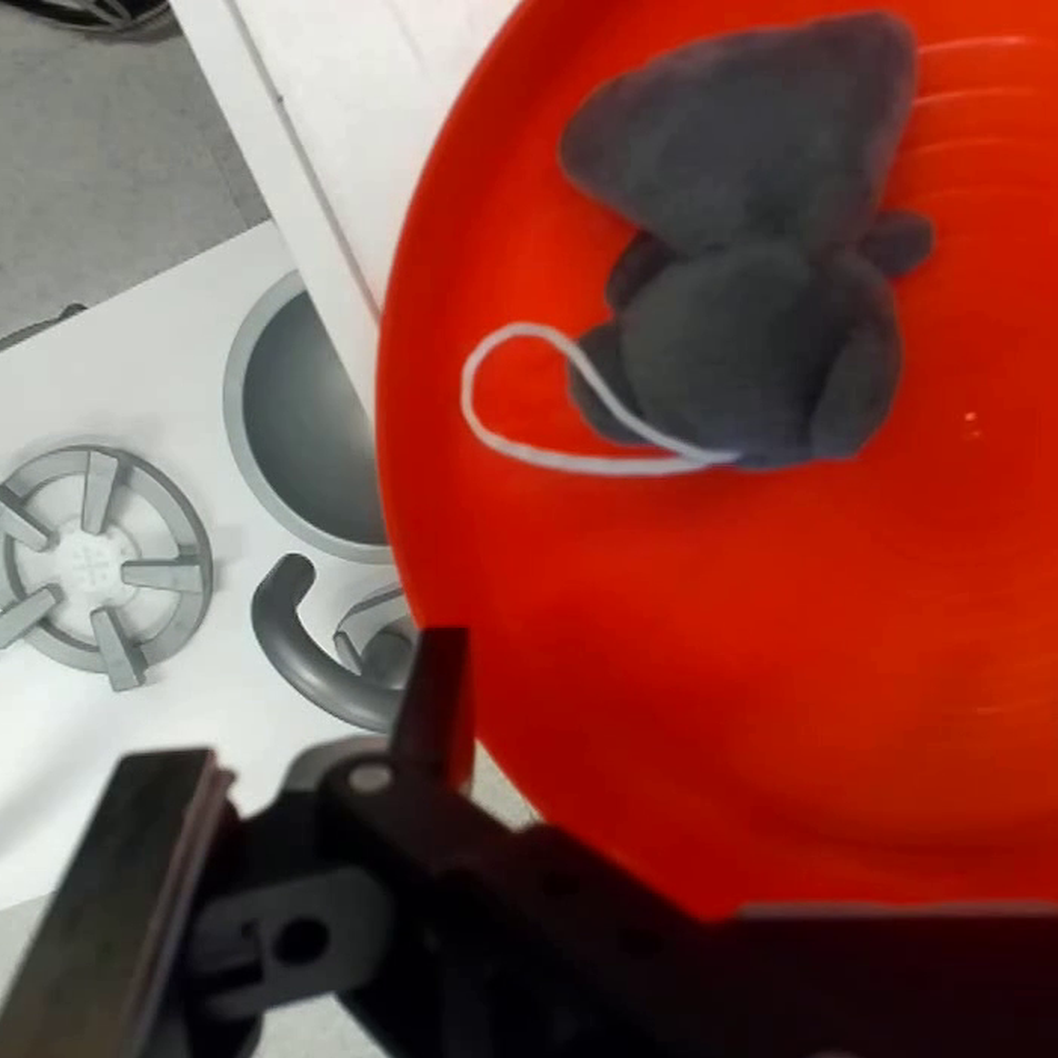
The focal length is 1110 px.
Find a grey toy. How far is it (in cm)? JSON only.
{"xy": [731, 145], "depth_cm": 14.0}
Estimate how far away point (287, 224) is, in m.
0.188
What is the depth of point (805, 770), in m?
0.193
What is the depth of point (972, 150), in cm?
16.9
